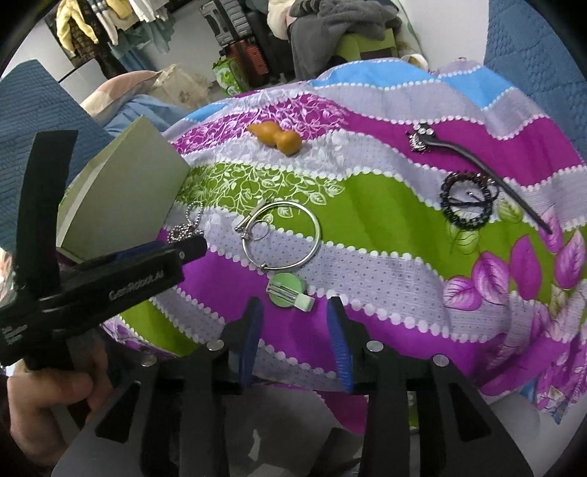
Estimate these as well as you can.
Input: Estimate the real-world distance between the point at (213, 177) and the point at (361, 391). Measure in mm.
Output: About 238 millimeters
Input: Give me the depth of the point at (416, 214). Measure in mm.
Output: About 143 millimeters
Input: depth from camera for the point at (118, 328)
Measure in mm.
Output: About 205 millimeters
Input: how far between the point at (118, 328) and the point at (294, 310)
Measure in mm.
Output: About 233 millimeters
Input: Is the point at (361, 391) nearer to the point the photo was taken from than the point at (213, 177)?
Output: Yes
Input: Which one's further back, the point at (294, 310) or the point at (251, 89)?
Output: The point at (251, 89)
Input: Find the depth of the point at (316, 218). Measure in mm.
Output: About 179 millimeters
